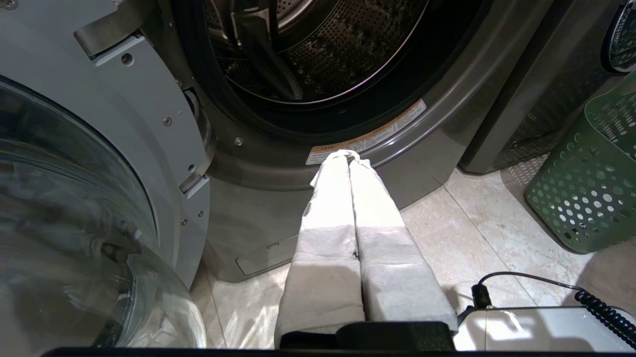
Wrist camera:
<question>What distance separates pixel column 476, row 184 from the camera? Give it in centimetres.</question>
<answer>93.7</answer>
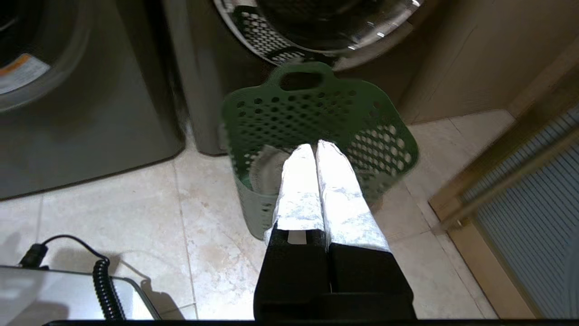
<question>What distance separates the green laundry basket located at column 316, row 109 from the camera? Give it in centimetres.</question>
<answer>72.3</answer>
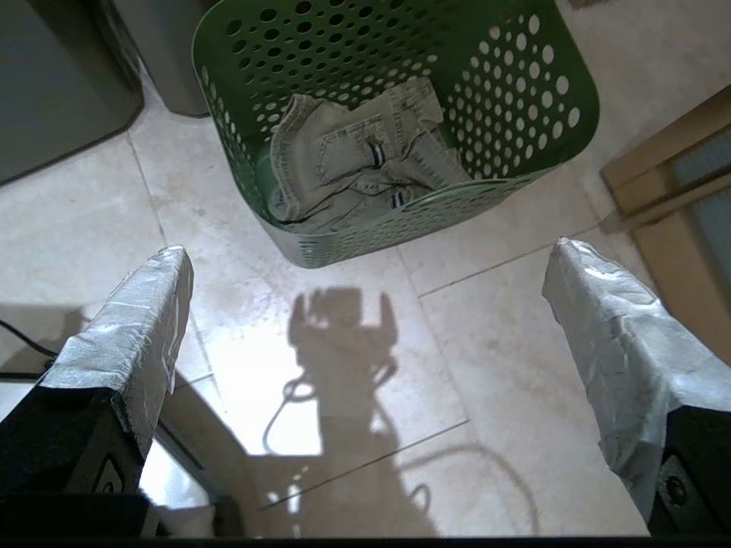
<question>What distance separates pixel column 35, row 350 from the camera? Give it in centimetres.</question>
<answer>70.0</answer>
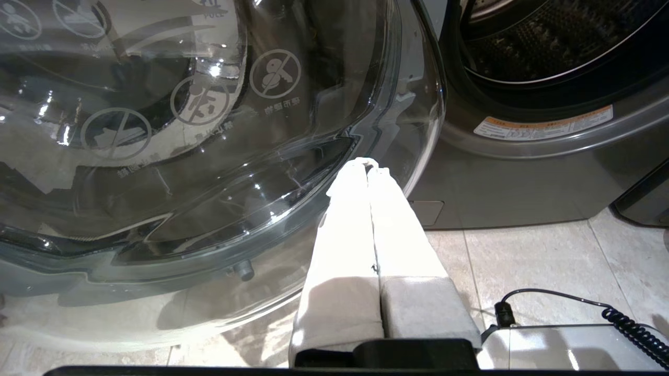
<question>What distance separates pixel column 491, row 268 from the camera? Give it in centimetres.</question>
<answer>83.8</answer>
